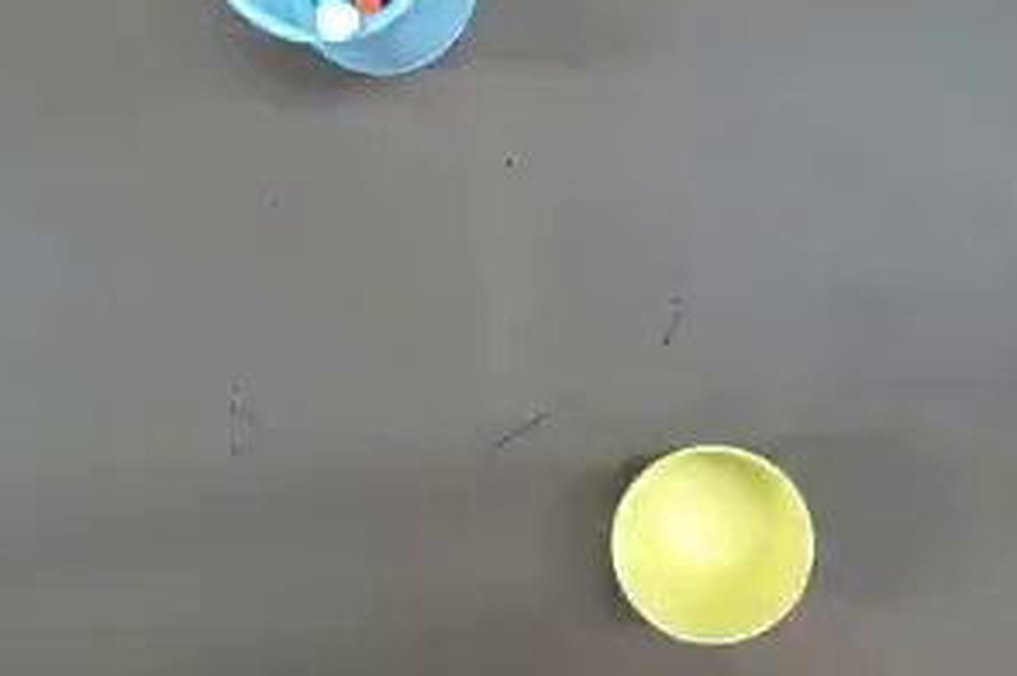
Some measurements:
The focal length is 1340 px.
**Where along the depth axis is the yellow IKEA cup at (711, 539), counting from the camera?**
559 mm

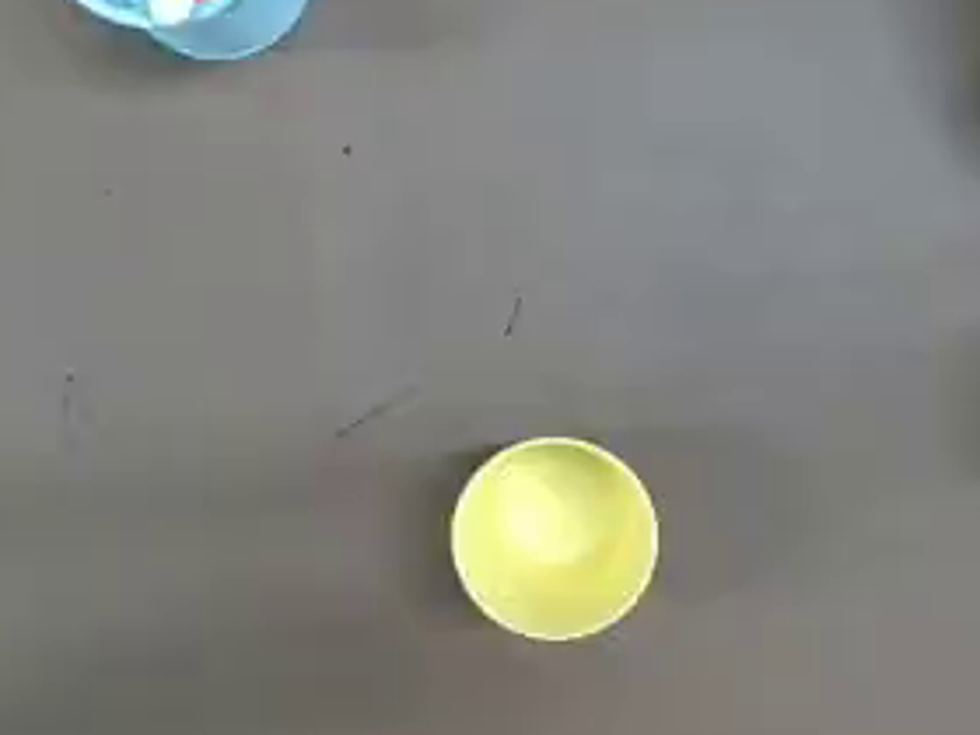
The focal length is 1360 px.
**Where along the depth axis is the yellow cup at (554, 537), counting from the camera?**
557 mm

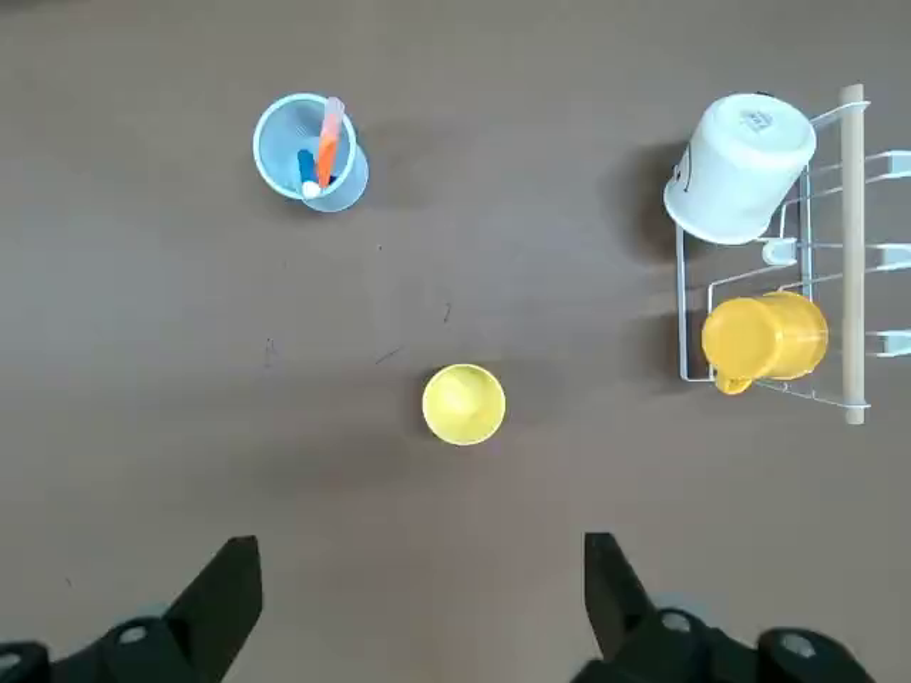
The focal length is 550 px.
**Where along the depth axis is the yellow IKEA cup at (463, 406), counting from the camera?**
563 mm

